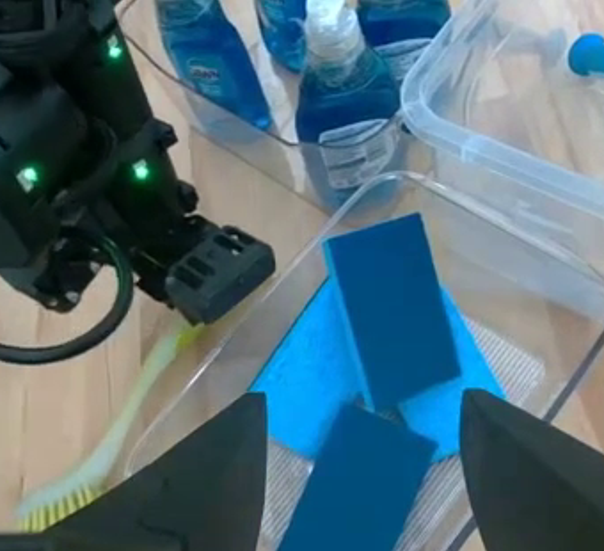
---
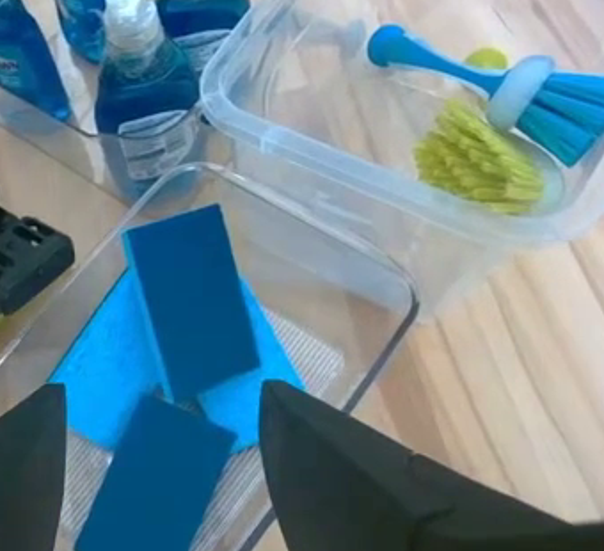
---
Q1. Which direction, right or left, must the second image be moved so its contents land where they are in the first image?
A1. right

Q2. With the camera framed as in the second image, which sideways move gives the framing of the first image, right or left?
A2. left

